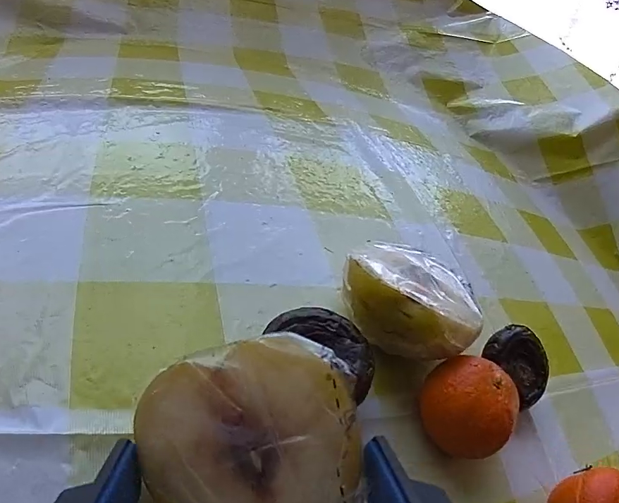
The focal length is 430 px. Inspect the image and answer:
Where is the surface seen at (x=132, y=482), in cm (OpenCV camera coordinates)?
(-4.4, 5.7, 9.1)

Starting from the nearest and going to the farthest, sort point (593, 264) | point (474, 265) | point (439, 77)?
point (474, 265) → point (593, 264) → point (439, 77)

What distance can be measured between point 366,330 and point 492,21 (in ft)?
2.057

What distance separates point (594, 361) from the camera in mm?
248

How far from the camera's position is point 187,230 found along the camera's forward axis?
0.638 feet

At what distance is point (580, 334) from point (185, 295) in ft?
0.870

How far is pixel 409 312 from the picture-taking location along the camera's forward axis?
15.3 cm

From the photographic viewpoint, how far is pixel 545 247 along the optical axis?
338mm

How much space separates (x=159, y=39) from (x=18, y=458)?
411 mm

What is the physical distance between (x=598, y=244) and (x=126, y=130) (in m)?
0.471

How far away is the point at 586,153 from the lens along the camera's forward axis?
1.397ft

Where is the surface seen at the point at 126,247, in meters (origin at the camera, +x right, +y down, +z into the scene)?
(-0.077, -0.004, 0.174)

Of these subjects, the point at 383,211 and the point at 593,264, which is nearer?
the point at 383,211

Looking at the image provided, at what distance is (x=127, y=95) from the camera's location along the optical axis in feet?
0.922

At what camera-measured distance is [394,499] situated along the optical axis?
0.084m

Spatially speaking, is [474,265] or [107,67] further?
[107,67]

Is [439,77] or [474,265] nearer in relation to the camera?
[474,265]

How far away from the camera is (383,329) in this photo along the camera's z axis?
0.161m

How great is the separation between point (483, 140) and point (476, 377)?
1.303ft

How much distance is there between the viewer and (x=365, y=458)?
0.106m

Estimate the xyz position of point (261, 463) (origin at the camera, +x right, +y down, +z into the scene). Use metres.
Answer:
(-0.011, 0.053, 0.101)

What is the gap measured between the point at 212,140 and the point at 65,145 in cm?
9.0

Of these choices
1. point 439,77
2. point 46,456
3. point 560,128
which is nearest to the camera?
point 46,456
